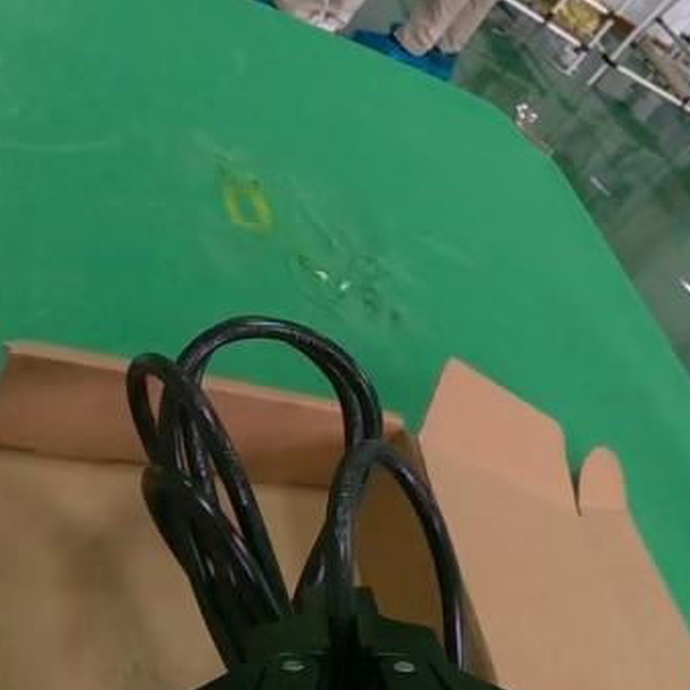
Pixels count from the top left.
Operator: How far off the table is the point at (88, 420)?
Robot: 0.035 m
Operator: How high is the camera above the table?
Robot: 0.280 m
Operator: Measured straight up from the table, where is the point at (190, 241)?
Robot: 0.000 m
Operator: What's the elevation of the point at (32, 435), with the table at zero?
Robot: 0.022 m
